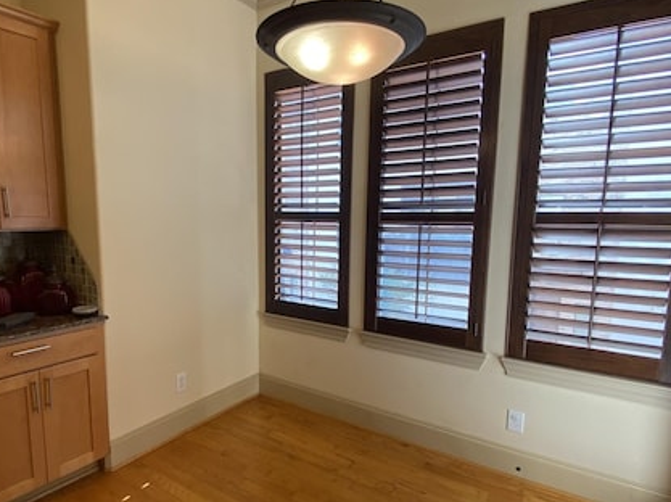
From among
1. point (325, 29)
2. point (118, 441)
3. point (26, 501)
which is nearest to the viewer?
point (325, 29)

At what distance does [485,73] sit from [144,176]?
201 centimetres

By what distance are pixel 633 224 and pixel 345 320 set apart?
5.62 ft

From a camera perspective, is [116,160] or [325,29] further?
[116,160]

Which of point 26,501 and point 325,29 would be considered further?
point 26,501

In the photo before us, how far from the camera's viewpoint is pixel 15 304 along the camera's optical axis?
7.39ft

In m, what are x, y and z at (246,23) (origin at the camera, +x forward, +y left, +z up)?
(3.17, 0.66, 1.66)

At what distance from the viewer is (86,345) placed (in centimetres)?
220

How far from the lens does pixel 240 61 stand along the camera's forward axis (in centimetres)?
314

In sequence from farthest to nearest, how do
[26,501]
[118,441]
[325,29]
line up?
[118,441] → [26,501] → [325,29]

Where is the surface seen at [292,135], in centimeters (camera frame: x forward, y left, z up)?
(315, 33, 83)

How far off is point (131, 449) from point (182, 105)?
217 centimetres

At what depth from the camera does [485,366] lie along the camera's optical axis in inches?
98.9

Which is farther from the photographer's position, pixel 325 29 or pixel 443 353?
pixel 443 353

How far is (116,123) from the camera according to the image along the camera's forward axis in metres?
2.32

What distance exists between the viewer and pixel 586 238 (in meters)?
2.17

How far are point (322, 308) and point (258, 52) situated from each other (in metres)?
1.98

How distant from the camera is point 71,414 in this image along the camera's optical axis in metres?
2.15

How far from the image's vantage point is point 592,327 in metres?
2.17

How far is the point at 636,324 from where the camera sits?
209 cm

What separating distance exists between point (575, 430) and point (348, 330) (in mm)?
1424

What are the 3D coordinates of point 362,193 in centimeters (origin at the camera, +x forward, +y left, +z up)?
(285, -17, 37)

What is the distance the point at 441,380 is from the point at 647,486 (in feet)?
3.54
